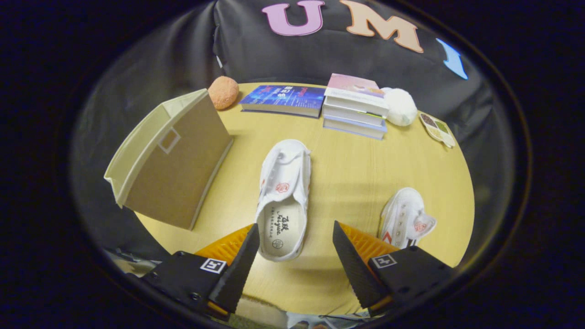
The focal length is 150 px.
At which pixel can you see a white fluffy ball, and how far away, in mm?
[401, 107], 310 mm

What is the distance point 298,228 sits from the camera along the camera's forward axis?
22.0 cm

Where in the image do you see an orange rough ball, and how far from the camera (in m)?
(223,92), 0.424 m

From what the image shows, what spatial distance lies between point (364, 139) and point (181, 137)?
0.40m

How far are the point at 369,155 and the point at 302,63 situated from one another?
658mm

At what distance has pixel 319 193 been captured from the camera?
269mm

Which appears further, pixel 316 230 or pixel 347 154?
pixel 347 154

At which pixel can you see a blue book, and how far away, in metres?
(284, 100), 0.407 metres

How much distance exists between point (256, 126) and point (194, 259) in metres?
0.39

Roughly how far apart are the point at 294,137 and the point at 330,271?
1.085 ft

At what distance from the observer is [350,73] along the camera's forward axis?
54.0 cm

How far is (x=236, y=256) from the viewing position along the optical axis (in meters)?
0.08

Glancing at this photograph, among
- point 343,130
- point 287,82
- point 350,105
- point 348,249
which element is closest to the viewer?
point 348,249

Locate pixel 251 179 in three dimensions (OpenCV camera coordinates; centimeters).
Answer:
(-9.0, 2.1, 29.1)

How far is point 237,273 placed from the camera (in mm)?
67

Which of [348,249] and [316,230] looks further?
[316,230]

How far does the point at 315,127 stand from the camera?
371 mm

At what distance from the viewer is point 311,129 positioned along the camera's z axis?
36.7 cm

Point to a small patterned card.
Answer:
(438, 129)

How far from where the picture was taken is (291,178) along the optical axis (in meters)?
0.22

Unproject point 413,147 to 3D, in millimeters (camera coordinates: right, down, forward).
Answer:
(336, -74, 331)

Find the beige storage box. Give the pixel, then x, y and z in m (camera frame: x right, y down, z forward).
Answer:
[171, 162], at (-0.201, -0.014, 0.180)
